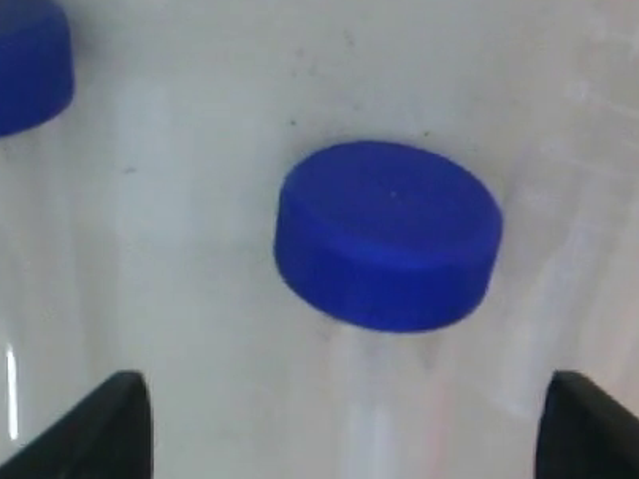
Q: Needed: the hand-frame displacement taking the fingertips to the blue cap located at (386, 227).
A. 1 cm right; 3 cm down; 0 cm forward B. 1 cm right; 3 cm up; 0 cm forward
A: B
